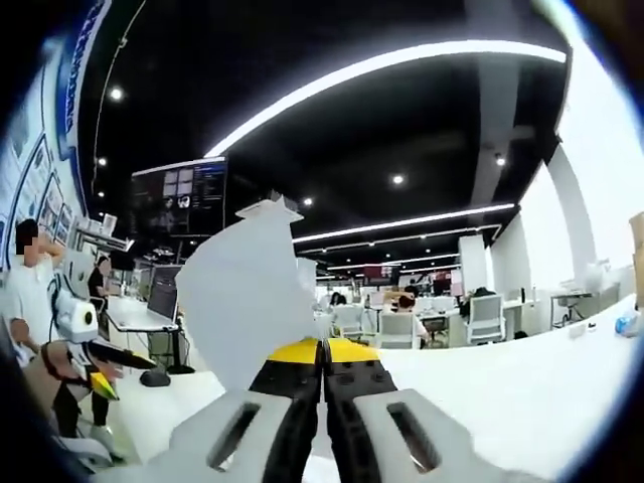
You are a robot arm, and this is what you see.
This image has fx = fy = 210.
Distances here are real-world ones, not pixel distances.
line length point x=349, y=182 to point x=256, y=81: 2.2 m
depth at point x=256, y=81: 1.6 m
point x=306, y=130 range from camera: 2.4 m
